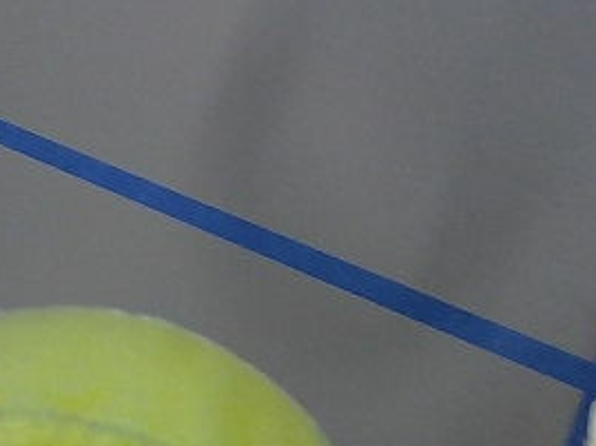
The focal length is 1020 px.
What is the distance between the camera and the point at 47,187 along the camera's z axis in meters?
0.427

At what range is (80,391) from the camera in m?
0.122

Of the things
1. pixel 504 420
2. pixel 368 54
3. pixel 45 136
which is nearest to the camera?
pixel 504 420

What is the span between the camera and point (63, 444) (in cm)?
10.6

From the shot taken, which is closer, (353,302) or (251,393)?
(251,393)

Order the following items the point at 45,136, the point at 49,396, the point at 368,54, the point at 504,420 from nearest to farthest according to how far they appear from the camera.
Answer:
the point at 49,396 < the point at 504,420 < the point at 368,54 < the point at 45,136

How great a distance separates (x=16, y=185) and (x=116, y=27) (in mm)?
79

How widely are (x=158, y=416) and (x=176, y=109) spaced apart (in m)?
0.310

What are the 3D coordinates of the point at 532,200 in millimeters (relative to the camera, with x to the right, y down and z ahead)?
(83, -8, 366)

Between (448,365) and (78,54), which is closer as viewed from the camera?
(448,365)

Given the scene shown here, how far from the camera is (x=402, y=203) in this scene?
0.381 meters

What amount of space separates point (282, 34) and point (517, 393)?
0.163 meters

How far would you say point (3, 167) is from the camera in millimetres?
435

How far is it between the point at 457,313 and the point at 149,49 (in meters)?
0.167

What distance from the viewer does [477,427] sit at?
36.1 centimetres

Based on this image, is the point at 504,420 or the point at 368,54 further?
the point at 368,54

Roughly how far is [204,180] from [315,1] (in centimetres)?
8.4

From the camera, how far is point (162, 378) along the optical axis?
126 millimetres

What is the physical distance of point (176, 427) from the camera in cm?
11.2

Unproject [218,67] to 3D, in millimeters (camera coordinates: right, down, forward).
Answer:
(-32, -63, 411)

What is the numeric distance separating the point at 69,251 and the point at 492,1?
196 millimetres

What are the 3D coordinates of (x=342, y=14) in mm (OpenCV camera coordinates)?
(17, -82, 398)

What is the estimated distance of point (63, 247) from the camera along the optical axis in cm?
42.1
